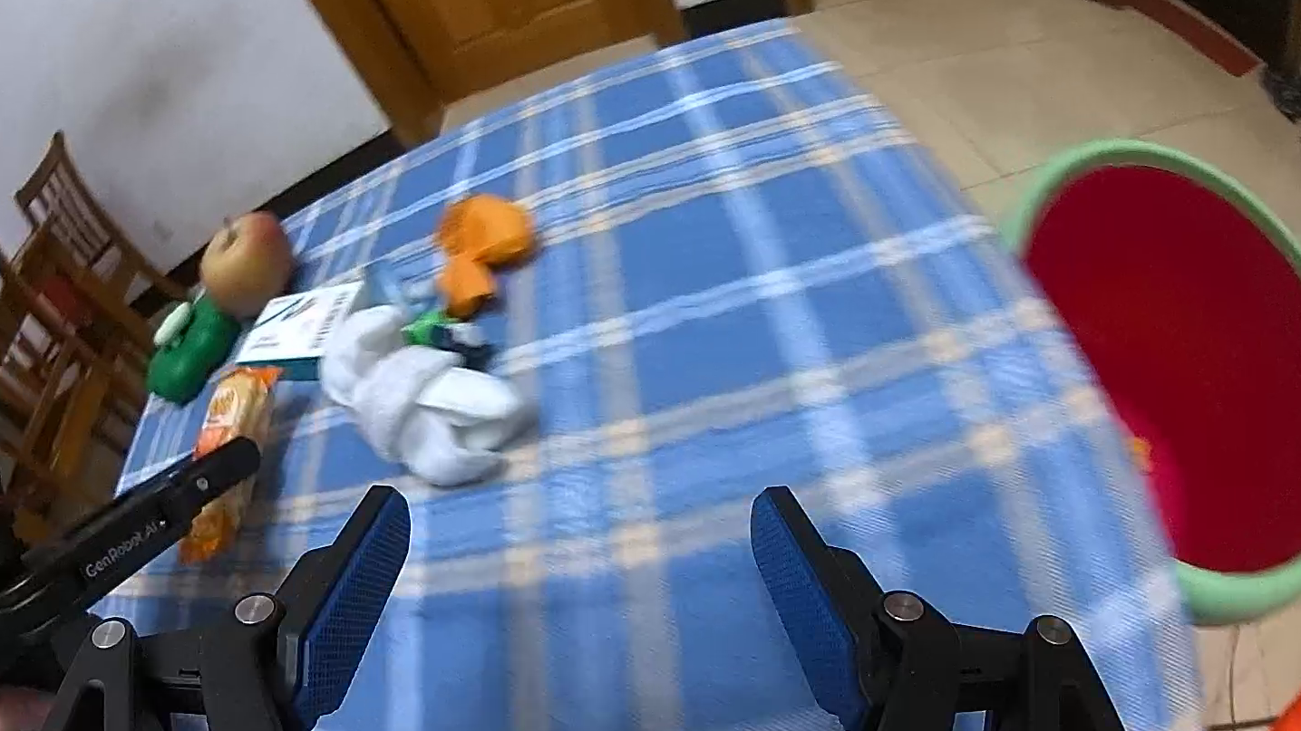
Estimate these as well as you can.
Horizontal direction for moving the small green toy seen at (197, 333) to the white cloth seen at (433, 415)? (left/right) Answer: Right.
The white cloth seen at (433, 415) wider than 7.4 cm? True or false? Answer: False.
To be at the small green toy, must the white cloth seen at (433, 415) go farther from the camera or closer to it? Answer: Farther.
